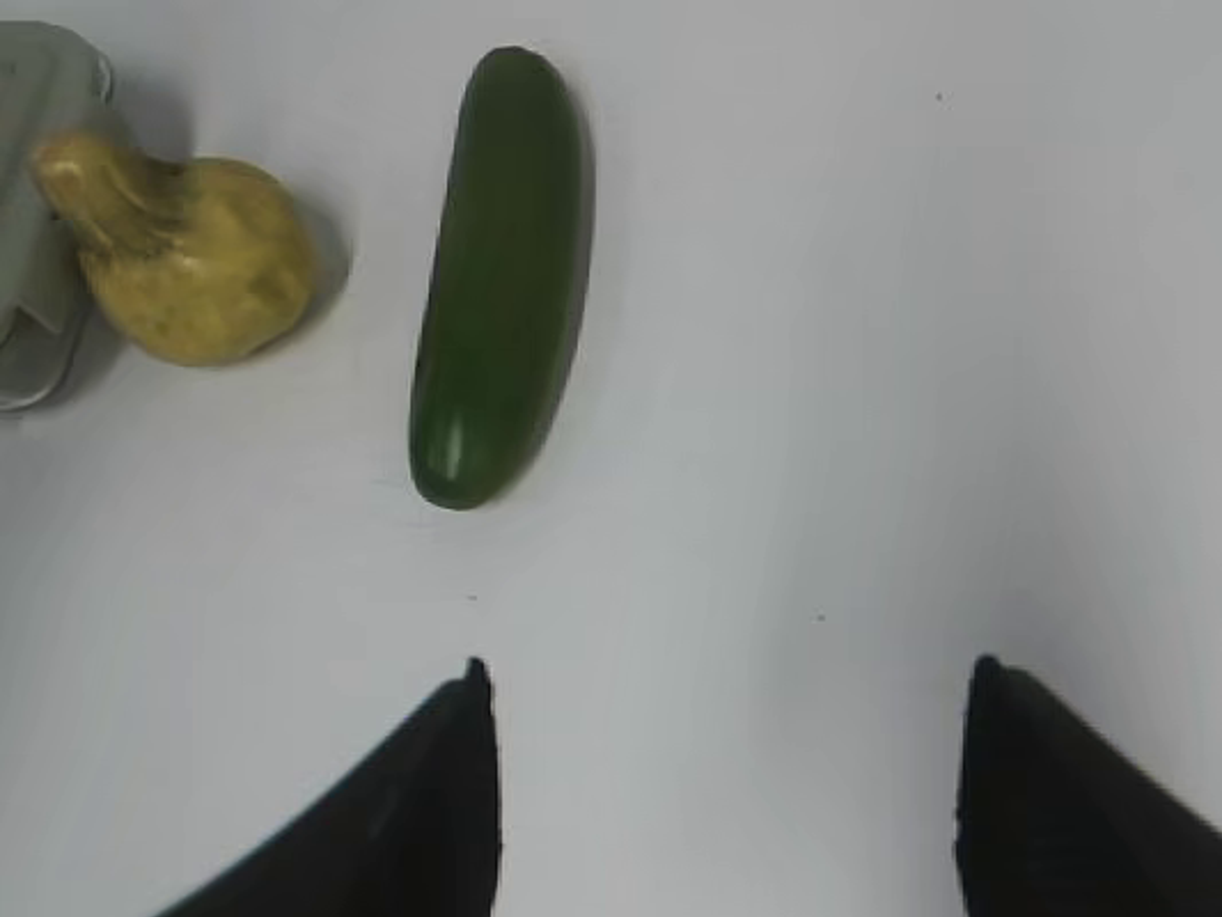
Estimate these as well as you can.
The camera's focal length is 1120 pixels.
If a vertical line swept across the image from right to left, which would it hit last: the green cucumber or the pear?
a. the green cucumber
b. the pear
b
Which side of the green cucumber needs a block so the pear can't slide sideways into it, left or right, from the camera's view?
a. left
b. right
a
